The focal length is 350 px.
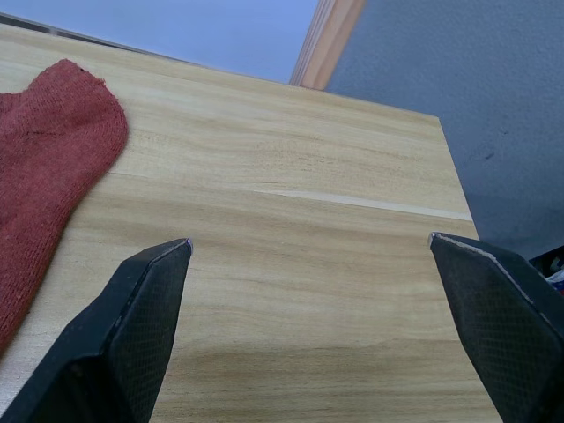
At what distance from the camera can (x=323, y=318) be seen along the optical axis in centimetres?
16.5

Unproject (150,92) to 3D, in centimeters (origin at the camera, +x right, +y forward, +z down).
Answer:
(-9.0, 23.2, -8.0)

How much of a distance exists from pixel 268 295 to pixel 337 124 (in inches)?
5.64

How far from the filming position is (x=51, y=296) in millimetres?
145

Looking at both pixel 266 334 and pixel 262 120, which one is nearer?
pixel 266 334

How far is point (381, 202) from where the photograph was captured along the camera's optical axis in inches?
8.69

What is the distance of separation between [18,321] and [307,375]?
0.394 ft

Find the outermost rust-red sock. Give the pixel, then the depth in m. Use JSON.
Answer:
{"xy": [44, 167], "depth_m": 0.178}

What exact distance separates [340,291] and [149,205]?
0.110m

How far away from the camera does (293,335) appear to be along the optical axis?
0.516ft

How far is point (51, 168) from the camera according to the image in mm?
178

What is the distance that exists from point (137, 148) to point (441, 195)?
0.656ft

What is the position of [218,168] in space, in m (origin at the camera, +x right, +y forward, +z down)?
(-0.038, 0.207, -0.025)

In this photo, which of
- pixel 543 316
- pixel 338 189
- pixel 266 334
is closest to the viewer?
pixel 543 316

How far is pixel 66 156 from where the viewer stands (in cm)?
18.5

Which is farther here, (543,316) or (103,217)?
(103,217)

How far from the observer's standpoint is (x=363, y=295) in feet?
0.582

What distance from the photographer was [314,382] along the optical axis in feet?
0.484
